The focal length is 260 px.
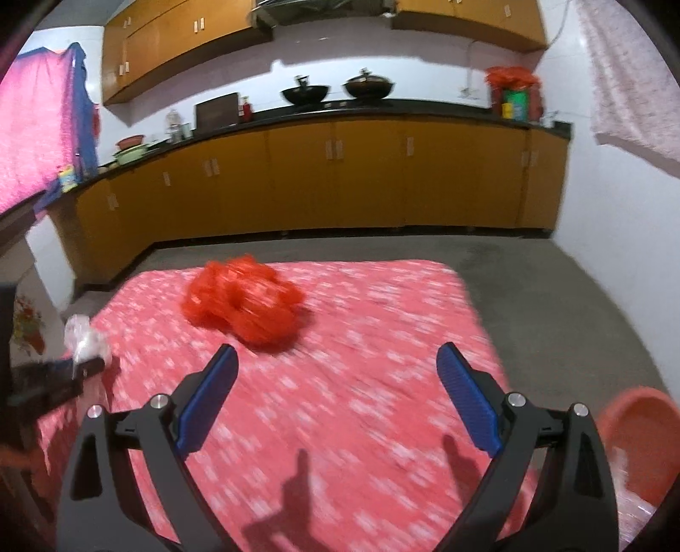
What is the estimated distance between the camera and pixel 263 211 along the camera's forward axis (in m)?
1.515

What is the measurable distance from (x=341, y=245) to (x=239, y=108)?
134.5 centimetres

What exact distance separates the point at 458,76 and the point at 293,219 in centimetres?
161.9

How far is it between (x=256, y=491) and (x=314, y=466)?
0.046 metres

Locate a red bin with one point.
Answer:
(636, 442)

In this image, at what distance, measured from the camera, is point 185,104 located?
1.548 m

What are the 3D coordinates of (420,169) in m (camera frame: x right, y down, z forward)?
(0.445, -0.593, 1.302)

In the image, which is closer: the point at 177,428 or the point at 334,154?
the point at 177,428

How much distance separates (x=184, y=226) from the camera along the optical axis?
1596 millimetres

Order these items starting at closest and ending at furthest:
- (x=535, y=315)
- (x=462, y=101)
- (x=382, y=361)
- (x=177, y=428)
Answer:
1. (x=177, y=428)
2. (x=382, y=361)
3. (x=535, y=315)
4. (x=462, y=101)

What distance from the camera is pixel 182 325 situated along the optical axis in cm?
27.1

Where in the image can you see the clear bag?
(85,340)

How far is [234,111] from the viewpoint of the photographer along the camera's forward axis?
5.176 feet

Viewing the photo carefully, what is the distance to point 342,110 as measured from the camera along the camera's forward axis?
3.816 feet

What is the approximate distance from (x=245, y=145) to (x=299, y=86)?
0.466m

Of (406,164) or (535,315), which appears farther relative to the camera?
(406,164)

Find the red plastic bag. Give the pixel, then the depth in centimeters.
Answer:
(244, 303), 22.6 centimeters

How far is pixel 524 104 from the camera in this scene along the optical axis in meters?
1.152

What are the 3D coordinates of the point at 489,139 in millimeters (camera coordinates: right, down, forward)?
(845, -769, 1137)

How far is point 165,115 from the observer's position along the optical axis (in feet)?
5.200
